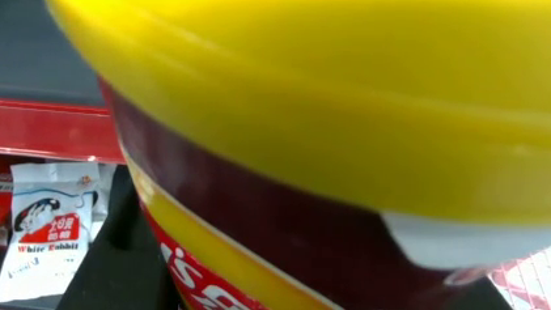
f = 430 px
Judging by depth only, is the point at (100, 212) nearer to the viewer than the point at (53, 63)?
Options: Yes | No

No

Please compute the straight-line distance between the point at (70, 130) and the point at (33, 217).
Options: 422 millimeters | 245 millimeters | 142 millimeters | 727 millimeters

422 millimeters

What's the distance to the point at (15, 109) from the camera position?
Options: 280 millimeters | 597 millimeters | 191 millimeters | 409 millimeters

280 millimeters

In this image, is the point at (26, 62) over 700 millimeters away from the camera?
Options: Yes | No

No

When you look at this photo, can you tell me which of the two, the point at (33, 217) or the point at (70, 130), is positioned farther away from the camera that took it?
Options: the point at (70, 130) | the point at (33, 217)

the point at (33, 217)

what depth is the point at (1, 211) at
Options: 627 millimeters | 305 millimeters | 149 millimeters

627 millimeters

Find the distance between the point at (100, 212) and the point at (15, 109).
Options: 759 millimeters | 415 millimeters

415 millimeters

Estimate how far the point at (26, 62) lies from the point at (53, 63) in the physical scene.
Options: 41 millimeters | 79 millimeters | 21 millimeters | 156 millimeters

21 millimeters

